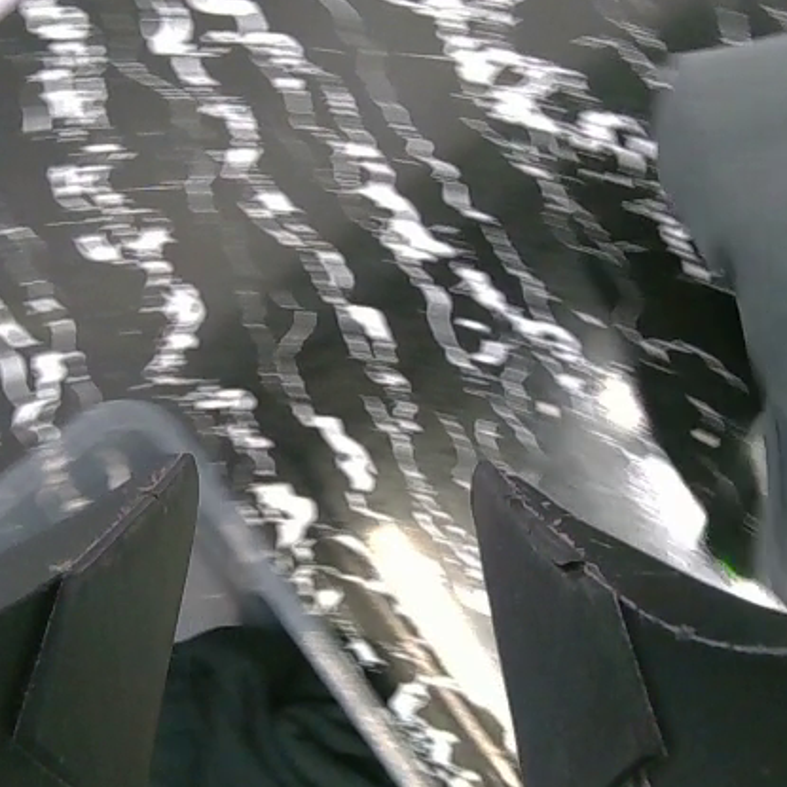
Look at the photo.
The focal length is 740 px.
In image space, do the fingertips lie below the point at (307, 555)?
No.

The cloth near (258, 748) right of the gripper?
No.

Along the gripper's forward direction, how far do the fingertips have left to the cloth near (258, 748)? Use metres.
Approximately 0.022 m.

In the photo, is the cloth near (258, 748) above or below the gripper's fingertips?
Below.

